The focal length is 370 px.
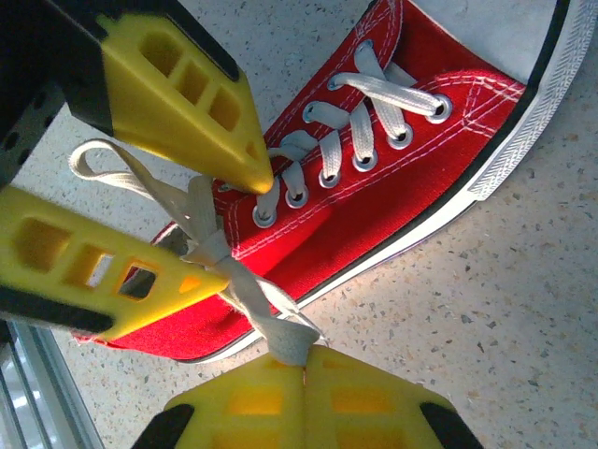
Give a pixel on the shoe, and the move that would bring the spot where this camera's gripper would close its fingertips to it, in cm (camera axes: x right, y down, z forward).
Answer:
(402,178), offset (3.8, -5.4, 4.7)

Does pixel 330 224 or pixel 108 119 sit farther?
pixel 330 224

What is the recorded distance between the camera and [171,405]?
0.06 m

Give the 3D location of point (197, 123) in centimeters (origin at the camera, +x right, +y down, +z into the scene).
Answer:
(-2.9, -2.9, 10.3)

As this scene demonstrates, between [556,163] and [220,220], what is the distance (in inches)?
5.26

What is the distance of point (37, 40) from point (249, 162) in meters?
0.06

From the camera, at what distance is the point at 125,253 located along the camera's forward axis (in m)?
0.09

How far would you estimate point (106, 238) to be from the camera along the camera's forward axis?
8.8cm

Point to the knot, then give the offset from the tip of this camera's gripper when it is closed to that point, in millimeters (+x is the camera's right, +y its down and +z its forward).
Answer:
(210, 246), offset (-31, -29, 28)

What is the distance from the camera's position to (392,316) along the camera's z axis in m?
0.17

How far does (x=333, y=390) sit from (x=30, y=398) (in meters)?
0.35

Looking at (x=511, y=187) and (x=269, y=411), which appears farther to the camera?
(x=511, y=187)

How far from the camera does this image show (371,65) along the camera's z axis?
0.457 feet

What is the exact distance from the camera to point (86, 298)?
0.279ft

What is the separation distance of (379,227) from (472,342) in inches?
2.46

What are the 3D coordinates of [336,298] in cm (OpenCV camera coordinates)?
(1.8, 3.5, 18.2)

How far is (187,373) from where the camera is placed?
8.79 inches

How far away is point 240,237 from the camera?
0.443 ft

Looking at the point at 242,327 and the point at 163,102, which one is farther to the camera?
the point at 242,327

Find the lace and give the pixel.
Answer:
(252,294)
